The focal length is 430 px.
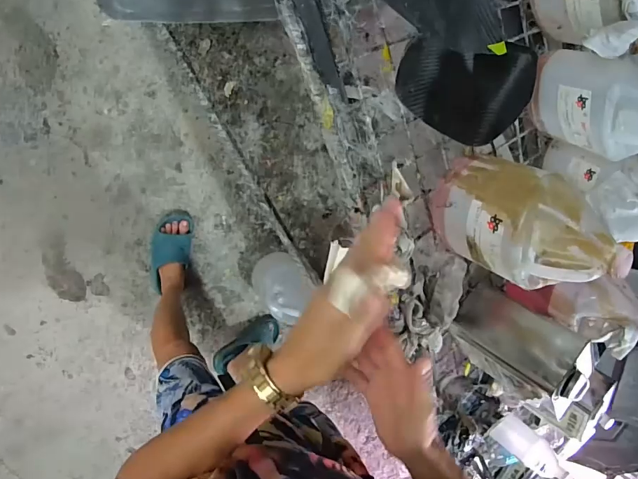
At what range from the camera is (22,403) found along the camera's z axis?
3.553ft

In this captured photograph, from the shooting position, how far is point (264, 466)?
14.74 inches

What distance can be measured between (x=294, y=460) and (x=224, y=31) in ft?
3.409

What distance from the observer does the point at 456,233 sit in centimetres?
57.2

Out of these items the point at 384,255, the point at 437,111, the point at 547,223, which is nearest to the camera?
the point at 384,255

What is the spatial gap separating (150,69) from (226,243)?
1.791 ft

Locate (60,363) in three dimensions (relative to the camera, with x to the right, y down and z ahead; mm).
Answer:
(-787, 404, 1123)

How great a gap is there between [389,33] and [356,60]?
5.9 centimetres

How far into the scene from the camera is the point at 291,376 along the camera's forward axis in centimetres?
34.1

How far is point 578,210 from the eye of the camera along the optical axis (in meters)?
0.446

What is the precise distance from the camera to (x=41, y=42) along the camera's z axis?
836mm

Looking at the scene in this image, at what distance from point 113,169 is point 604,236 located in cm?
109.6

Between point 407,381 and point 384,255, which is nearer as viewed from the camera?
point 384,255

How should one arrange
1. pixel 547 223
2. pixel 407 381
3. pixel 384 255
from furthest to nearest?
pixel 547 223 → pixel 407 381 → pixel 384 255

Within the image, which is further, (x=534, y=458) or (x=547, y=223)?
(x=534, y=458)

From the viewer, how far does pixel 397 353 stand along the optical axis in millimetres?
397

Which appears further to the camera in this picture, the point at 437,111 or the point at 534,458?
the point at 534,458

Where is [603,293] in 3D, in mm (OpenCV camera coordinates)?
(471, 99, 596)

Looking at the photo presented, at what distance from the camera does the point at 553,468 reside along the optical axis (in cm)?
80.4

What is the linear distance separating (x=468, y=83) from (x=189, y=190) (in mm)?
843

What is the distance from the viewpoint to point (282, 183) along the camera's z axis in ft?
4.210

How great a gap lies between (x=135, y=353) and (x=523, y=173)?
46.48 inches

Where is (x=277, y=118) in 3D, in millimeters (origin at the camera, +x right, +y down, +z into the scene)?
(-117, -346, 1200)
